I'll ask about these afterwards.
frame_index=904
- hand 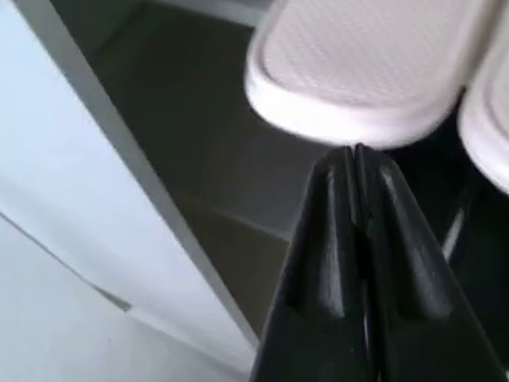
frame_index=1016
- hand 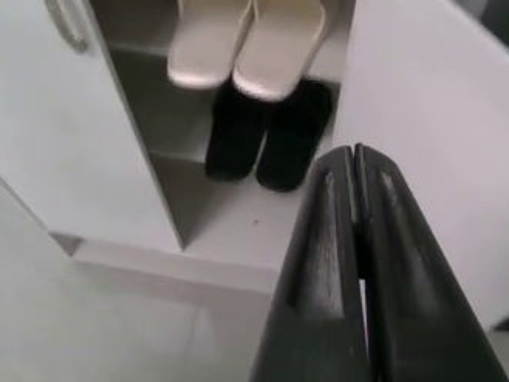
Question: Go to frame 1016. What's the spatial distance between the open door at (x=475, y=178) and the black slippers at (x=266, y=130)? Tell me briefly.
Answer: 486 mm or so.

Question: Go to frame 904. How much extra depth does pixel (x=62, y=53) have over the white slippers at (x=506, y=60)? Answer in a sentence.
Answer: It's 46 mm farther away.

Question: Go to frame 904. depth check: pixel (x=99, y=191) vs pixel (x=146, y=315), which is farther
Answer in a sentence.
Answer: Pixel (x=146, y=315), it's more distant.

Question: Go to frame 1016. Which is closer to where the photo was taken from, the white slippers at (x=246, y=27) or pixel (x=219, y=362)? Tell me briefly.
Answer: the white slippers at (x=246, y=27)

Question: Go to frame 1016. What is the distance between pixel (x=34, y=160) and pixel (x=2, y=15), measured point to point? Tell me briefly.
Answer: Close to 294 mm.

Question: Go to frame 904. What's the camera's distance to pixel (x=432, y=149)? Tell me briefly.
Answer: 392 mm.

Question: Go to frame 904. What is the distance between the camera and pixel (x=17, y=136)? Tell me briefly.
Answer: Somewhere near 294 mm.

